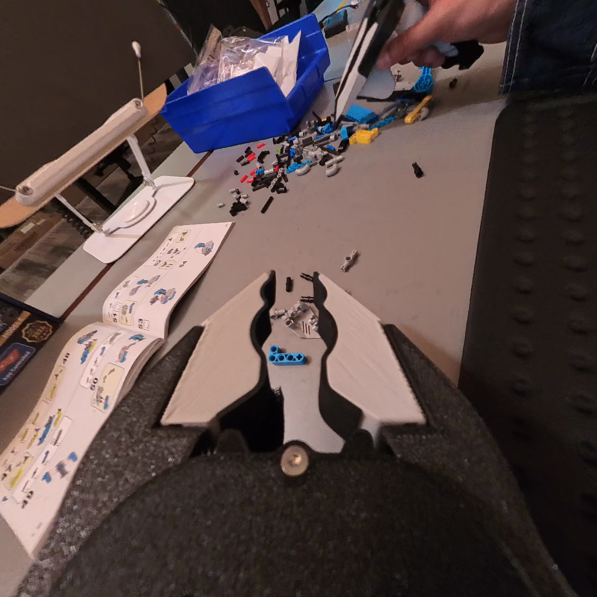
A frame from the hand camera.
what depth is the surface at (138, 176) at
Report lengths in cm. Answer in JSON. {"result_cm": 224.2}
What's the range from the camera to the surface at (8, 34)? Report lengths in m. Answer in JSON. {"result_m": 0.297}
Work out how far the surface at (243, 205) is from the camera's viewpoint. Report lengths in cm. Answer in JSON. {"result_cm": 36.3}
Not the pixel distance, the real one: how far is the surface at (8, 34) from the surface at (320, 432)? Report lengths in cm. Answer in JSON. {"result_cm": 55.6}
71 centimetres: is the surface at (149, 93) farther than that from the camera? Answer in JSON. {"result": false}
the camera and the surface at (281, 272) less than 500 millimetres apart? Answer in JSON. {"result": true}
